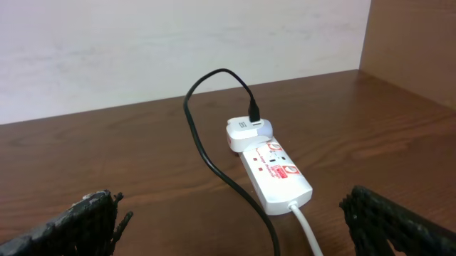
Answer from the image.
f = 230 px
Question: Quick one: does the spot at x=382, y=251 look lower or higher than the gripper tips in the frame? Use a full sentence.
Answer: The spot at x=382, y=251 is lower in the frame.

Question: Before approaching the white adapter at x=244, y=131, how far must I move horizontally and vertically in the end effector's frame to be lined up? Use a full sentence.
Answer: The alignment correction needed for the white adapter at x=244, y=131 in the gripper's frame is 1.0 inches to the right and 3.0 inches down.

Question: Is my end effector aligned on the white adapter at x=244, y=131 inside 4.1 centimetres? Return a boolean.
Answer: False

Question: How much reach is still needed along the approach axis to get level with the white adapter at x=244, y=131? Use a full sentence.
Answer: In the gripper's forward direction, the gap from the tips to the white adapter at x=244, y=131 measures 9.3 inches.

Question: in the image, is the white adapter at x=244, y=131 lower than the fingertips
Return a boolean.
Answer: False.

